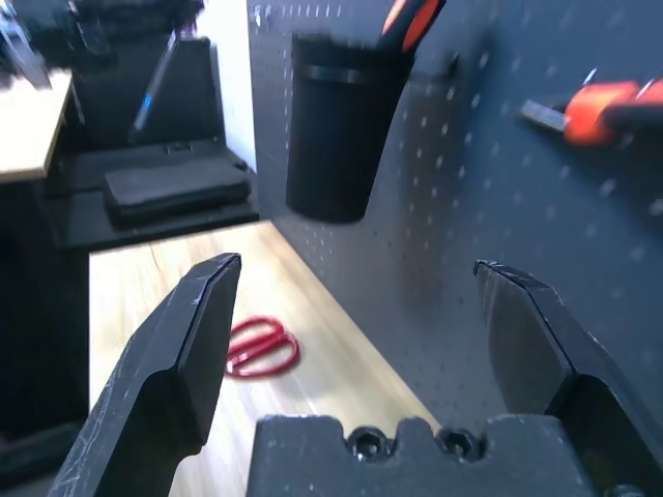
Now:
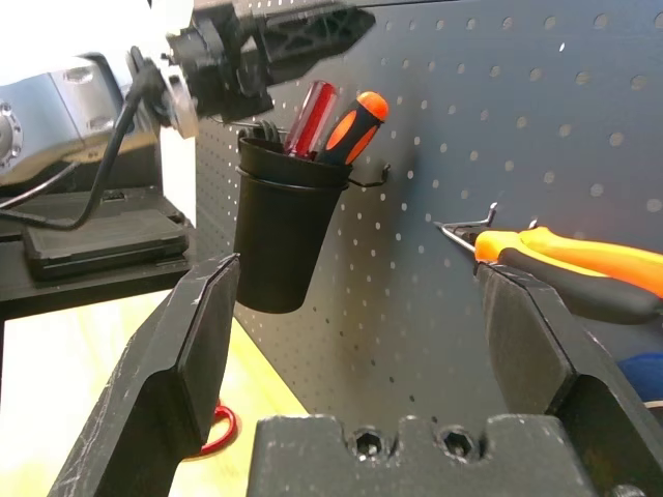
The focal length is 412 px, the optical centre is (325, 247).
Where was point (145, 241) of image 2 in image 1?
[210, 187]
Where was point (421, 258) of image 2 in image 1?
[495, 158]
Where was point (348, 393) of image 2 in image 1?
[412, 320]
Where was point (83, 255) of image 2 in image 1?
[154, 200]
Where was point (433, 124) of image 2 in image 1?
out of view
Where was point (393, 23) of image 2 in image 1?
out of view
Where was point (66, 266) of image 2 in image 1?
[140, 211]
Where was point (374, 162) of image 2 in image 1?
[440, 55]
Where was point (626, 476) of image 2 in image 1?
on the gripper
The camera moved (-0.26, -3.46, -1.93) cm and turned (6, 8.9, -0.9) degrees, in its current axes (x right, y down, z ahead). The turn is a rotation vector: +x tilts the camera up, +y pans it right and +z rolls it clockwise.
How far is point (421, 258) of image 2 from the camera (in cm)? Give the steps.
Same point in image 1: (495, 158)
Lens distortion: small
With the camera's turn undone = (495, 158) rotated by (-6, -8.9, 0.9) degrees = (423, 208)
Shift in y = 208 - 258 = -50 px
Pixels from centre = 208 - 247 = -39 px
Depth = (focal length * move down - pixels from centre * move ahead) / shift = (412 * (-3.46) - (-39) * (-1.93)) / (-50) = (-1425.52 - 75.27) / (-50) = -1500.79 / (-50) = 30.0 cm
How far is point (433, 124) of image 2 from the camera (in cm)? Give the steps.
Same point in image 1: out of view, so can't triangulate
Estimated depth ~ 27.3 cm
